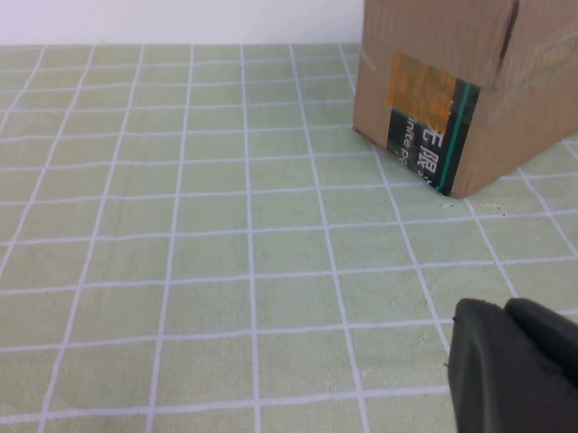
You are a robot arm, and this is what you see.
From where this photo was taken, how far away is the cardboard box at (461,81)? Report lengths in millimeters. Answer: 324 millimeters
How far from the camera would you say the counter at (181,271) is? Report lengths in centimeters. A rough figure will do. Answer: 33 centimeters
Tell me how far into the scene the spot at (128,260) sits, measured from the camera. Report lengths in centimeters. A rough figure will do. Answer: 34 centimeters
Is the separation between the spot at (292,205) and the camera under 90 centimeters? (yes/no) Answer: Yes
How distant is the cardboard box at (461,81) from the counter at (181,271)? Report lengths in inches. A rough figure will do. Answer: 8 inches
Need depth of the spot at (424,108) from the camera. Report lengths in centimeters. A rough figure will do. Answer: 36 centimeters
